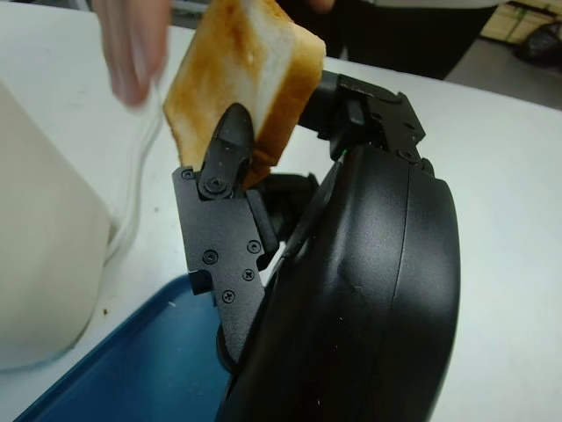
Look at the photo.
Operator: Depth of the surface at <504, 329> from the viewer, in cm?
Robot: 22.0cm
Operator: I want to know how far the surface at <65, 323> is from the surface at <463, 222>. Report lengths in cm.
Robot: 34.6cm
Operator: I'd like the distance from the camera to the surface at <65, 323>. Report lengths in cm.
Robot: 15.8cm
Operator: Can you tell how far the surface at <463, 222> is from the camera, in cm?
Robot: 27.3cm
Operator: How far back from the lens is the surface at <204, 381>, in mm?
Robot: 170mm
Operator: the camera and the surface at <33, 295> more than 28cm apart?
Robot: No
